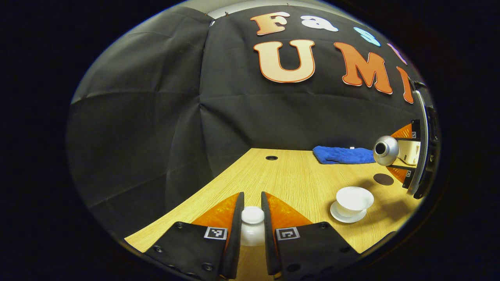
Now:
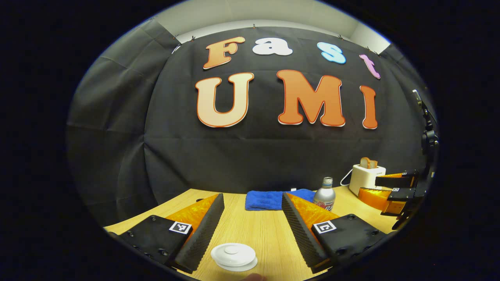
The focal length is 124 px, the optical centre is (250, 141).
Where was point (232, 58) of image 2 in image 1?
[285, 28]
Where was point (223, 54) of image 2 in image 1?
[274, 24]
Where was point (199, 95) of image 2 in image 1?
[260, 55]
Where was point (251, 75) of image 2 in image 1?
[311, 41]
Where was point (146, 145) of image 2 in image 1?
[203, 105]
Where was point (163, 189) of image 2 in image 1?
[221, 153]
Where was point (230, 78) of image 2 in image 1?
[291, 42]
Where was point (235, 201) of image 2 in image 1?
[305, 156]
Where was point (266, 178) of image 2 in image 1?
[332, 135]
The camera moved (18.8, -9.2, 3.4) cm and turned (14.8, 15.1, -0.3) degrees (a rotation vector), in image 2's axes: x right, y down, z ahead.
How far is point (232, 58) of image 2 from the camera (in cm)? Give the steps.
Same point in image 1: (285, 28)
Lens distortion: too large to triangulate
Depth by eye ≈ 57.9 cm
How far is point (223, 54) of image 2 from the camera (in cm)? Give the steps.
Same point in image 1: (274, 24)
Lens distortion: too large to triangulate
Depth by eye ≈ 58.8 cm
